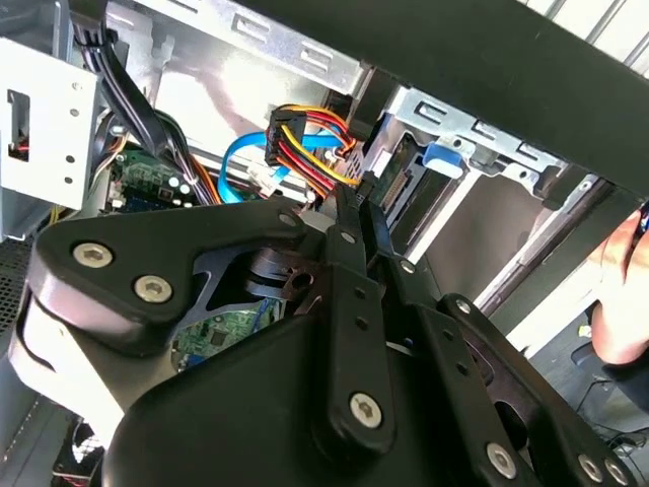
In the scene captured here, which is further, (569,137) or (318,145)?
(318,145)

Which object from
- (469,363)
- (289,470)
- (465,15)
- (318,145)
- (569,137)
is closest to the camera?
(289,470)

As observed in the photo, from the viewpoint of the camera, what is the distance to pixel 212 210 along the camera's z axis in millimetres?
102

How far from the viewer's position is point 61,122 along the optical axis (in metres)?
0.148

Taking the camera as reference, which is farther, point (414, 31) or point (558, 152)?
point (558, 152)

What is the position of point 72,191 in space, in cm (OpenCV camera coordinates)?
(-10.4, -2.0, 16.5)

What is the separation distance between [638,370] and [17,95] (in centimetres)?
69.3

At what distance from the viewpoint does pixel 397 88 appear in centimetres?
14.3

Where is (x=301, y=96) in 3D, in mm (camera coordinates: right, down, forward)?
(-16, -110, 307)

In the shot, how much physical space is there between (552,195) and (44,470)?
0.420m

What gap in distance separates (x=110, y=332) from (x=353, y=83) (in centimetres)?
11.1

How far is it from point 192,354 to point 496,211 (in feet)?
1.171

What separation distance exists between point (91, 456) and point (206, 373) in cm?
36.8

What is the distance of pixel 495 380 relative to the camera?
10.5 cm

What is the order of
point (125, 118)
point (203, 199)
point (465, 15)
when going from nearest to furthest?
point (465, 15) < point (125, 118) < point (203, 199)

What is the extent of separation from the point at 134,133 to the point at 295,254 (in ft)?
0.463

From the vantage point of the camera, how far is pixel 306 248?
117mm

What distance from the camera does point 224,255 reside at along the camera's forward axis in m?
0.095

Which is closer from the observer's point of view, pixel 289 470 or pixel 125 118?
pixel 289 470

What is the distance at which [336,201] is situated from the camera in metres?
0.146

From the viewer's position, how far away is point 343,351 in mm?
75

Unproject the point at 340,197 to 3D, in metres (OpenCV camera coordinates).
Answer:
(0.006, -0.016, 0.149)

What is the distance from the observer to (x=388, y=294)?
0.393 ft
